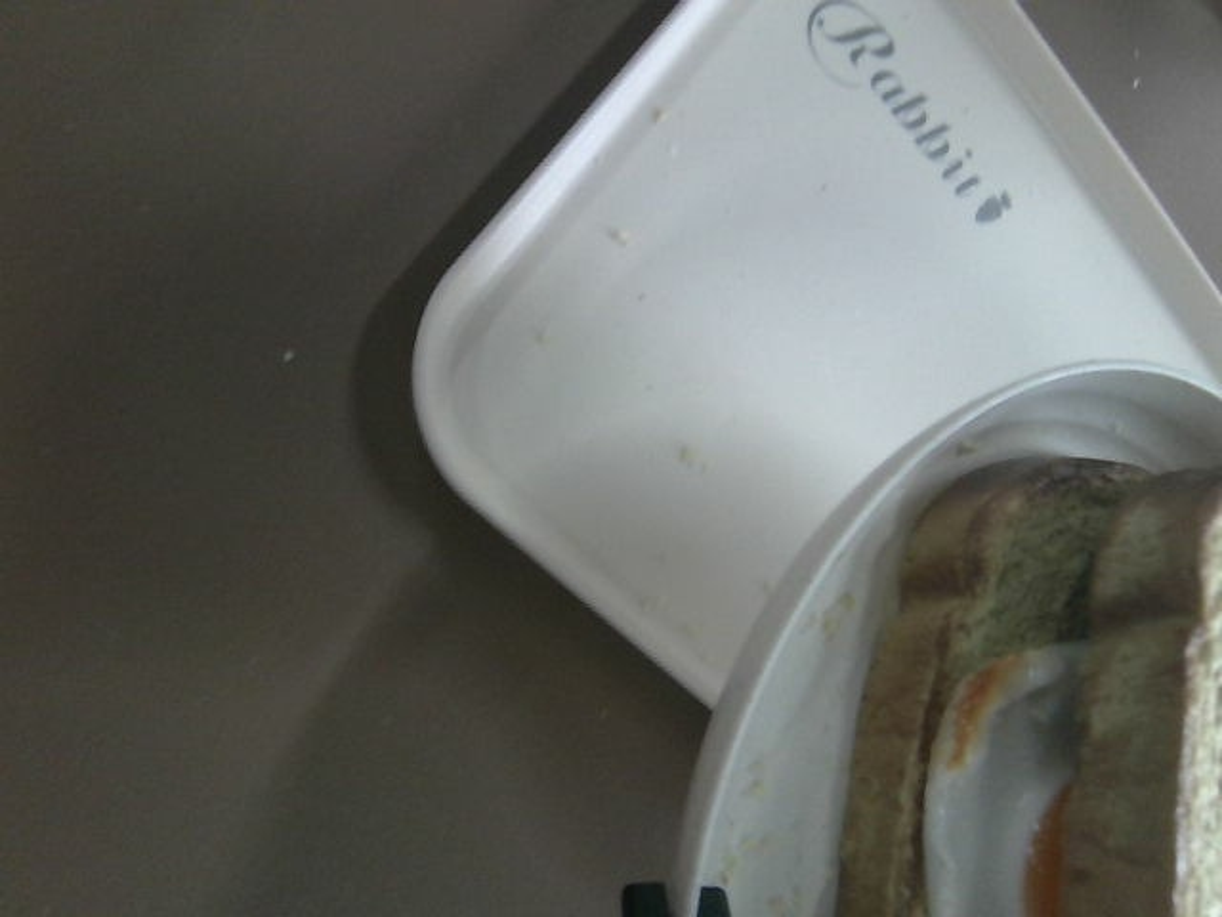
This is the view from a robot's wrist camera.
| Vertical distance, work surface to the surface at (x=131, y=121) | 0.0 cm |
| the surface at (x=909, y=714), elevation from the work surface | 6.4 cm |
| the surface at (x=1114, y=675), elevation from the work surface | 8.5 cm |
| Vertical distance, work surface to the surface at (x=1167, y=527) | 9.0 cm |
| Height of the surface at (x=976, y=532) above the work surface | 7.1 cm |
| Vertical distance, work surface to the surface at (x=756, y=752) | 5.6 cm |
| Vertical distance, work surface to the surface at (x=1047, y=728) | 7.7 cm |
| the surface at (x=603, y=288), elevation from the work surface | 0.0 cm |
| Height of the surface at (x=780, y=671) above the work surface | 5.8 cm |
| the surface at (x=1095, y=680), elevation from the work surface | 8.2 cm |
